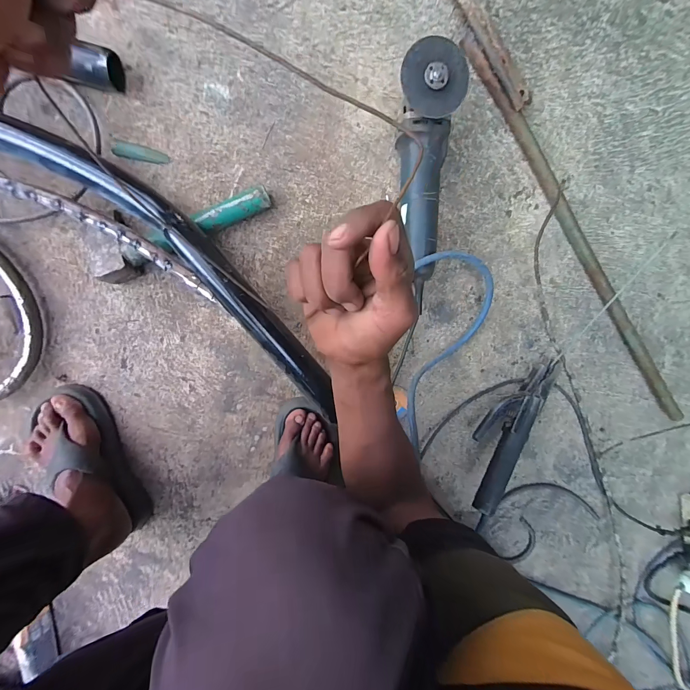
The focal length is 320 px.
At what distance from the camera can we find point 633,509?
0.624m

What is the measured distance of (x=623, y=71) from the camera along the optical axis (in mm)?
504

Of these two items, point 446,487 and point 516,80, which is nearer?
point 516,80

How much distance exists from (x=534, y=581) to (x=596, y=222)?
679 mm

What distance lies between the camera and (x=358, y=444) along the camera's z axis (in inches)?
12.57

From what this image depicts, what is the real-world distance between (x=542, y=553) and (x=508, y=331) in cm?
45.4

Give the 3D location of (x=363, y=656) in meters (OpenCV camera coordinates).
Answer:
(0.007, 0.112, 0.115)

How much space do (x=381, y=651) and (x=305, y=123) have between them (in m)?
0.567

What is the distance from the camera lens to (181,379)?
1.661 feet

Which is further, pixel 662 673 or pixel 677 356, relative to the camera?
pixel 662 673

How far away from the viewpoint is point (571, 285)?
0.549 m

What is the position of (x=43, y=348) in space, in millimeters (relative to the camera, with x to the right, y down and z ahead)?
(-450, 5, 479)

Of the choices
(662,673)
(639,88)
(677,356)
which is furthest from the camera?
(662,673)

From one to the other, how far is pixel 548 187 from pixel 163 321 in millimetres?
628

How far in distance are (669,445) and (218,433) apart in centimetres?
84.9

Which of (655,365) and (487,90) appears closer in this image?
(487,90)

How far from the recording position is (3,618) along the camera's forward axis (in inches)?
11.68

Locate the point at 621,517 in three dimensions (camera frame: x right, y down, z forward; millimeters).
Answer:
(528, 330, 613)

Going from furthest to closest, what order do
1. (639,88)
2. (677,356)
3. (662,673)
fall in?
1. (662,673)
2. (677,356)
3. (639,88)

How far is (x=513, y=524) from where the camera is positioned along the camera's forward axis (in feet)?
2.010

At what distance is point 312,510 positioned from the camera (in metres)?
0.152

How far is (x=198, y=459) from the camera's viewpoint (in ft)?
1.733

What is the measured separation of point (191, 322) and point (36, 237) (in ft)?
0.803
